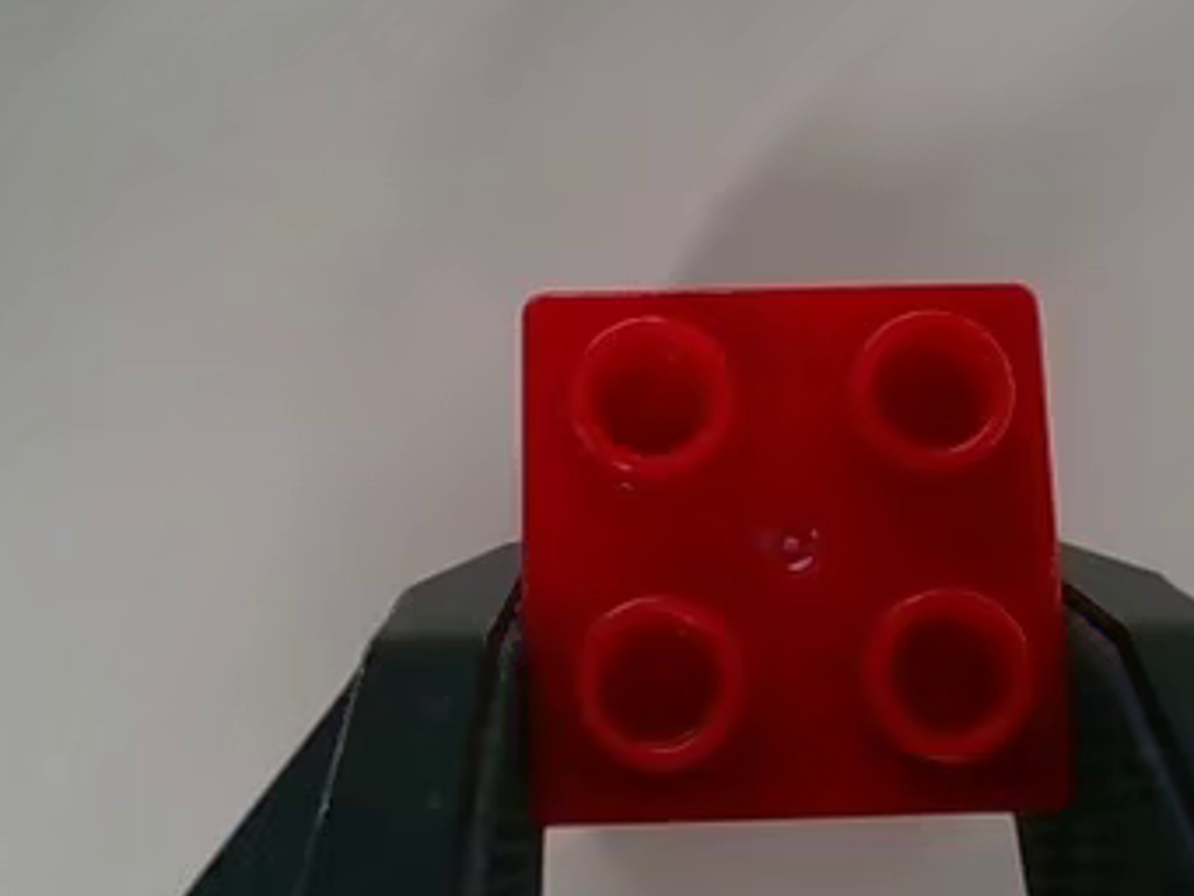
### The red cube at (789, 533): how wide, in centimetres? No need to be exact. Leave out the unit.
3

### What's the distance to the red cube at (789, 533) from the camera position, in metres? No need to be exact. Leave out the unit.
0.08

